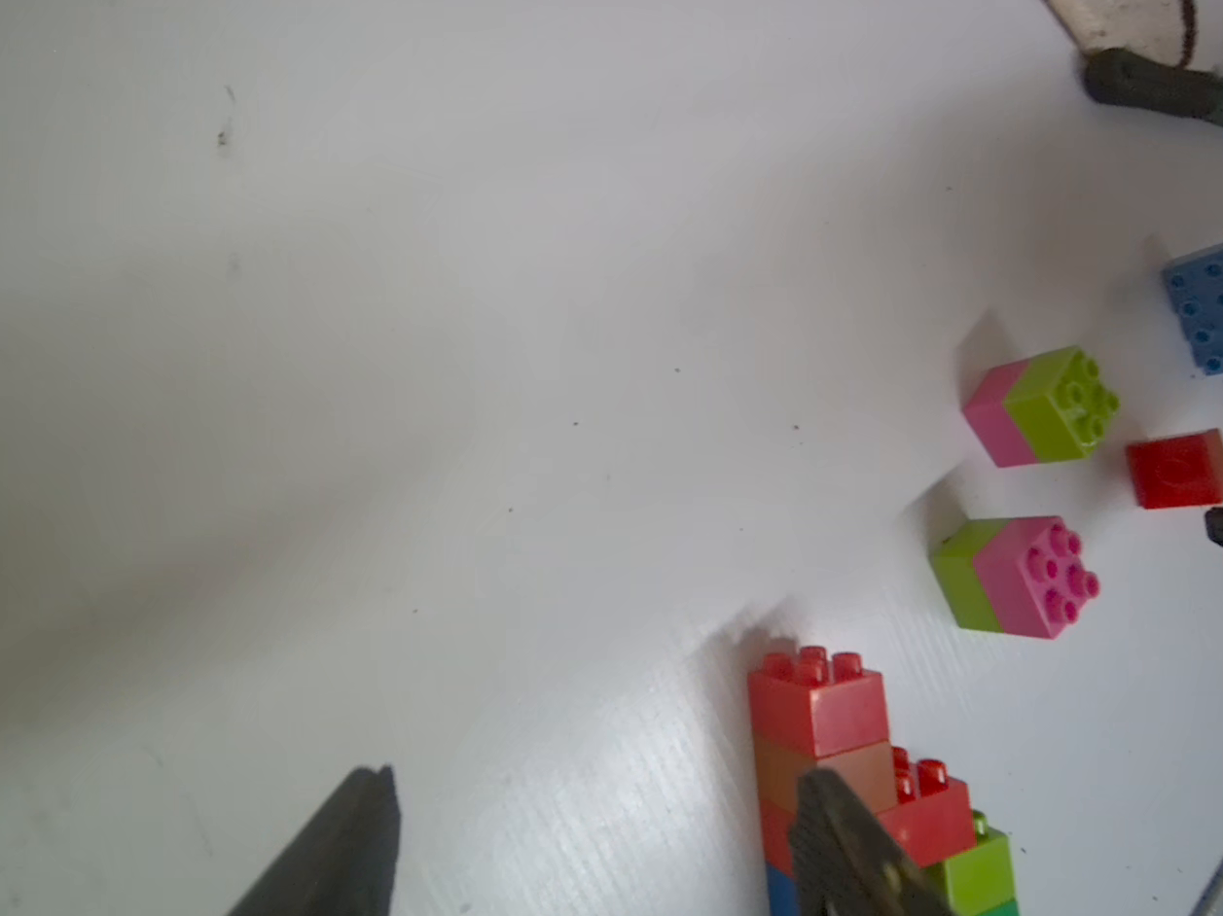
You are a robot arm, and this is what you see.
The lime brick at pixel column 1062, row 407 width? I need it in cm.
4
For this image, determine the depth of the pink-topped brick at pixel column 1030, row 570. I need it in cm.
24
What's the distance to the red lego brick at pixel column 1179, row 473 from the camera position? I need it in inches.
13
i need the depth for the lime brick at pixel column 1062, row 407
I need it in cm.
26
